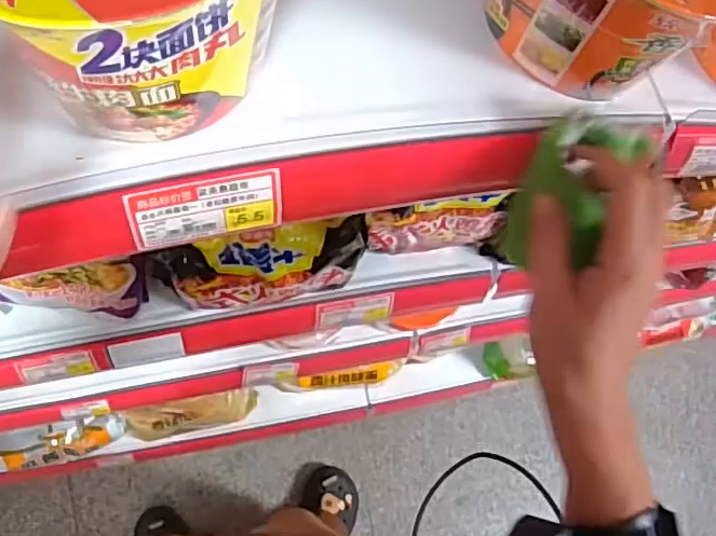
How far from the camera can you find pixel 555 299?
0.32m

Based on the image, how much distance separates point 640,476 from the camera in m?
0.32

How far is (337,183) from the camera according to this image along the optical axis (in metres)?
0.33

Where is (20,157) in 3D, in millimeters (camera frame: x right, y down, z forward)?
(-156, -57, 283)

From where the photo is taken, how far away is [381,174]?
0.33m

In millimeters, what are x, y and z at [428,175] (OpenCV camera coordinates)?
(37, -47, 338)

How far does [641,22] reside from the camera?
0.887 ft

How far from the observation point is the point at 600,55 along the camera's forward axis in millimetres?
309

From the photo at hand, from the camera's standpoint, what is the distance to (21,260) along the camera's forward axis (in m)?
0.28

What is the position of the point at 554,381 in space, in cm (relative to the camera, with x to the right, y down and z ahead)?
(10.1, 5.4, 32.4)

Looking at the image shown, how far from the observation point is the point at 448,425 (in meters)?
1.35

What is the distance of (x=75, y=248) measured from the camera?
0.959 feet
